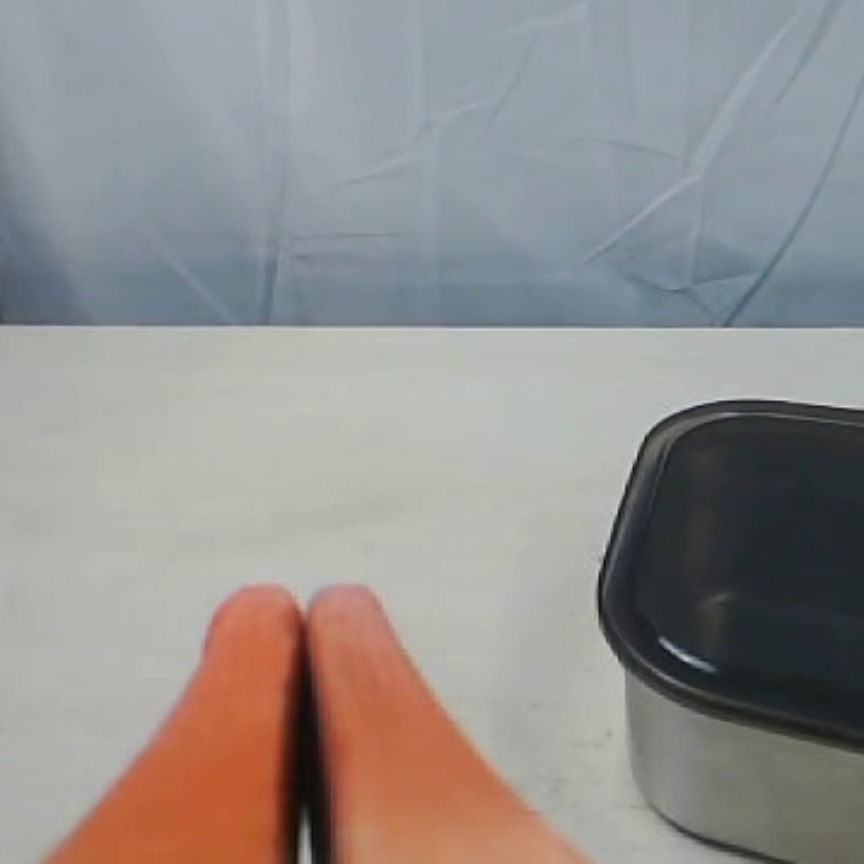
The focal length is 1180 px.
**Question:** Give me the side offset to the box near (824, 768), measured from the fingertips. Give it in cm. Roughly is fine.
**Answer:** 14 centimetres right

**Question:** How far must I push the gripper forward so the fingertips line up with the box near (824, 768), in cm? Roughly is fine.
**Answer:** 16 centimetres

